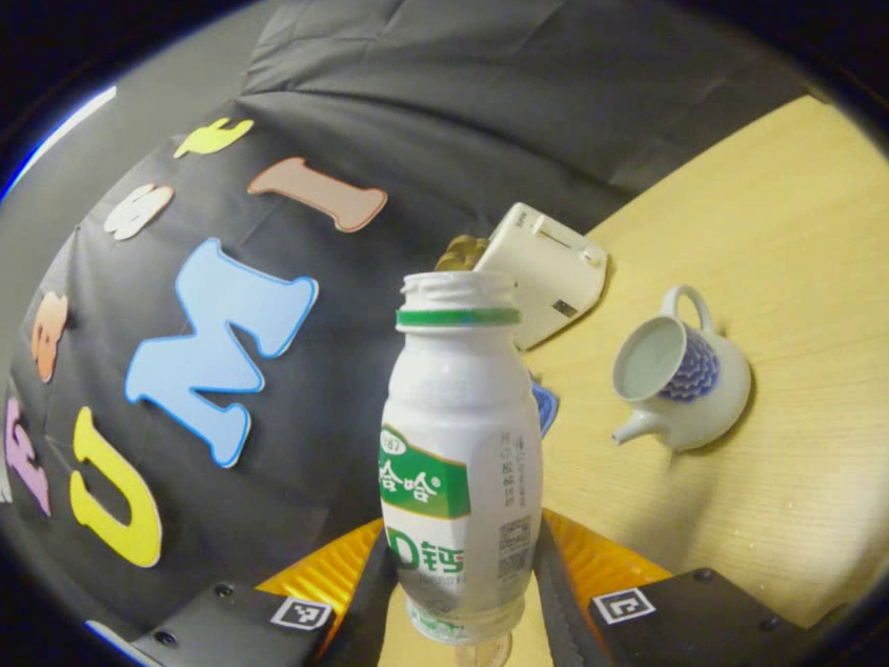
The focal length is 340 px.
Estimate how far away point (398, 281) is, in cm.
58.0
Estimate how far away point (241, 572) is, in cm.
42.0
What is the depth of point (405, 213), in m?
0.57
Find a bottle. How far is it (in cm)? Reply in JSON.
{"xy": [459, 441], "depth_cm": 8.5}
